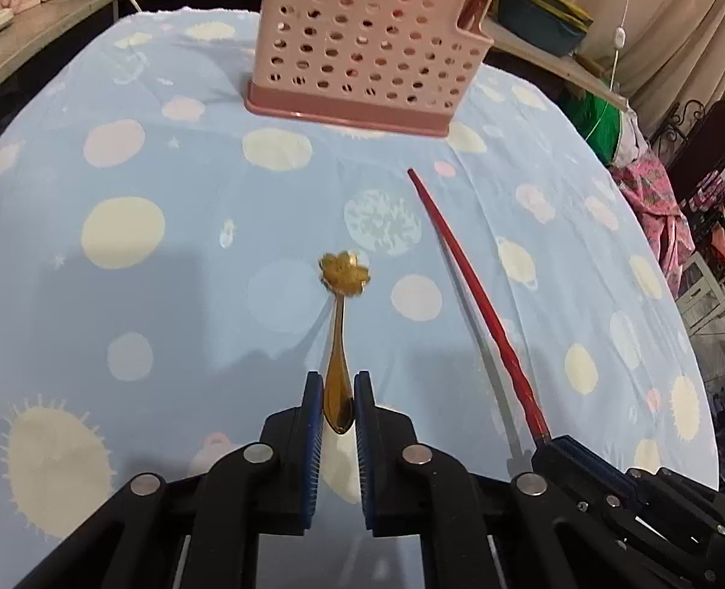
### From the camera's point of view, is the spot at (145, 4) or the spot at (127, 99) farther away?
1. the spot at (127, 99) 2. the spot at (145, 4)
2

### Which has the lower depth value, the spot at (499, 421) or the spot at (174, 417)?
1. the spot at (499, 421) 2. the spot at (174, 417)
2

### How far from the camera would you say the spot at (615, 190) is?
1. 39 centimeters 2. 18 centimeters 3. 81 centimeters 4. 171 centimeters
1

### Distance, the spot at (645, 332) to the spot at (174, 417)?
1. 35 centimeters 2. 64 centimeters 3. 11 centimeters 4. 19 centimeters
1

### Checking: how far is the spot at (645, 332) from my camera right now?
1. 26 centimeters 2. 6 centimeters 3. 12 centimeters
1

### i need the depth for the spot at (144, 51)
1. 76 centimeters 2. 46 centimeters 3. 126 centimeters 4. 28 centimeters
4

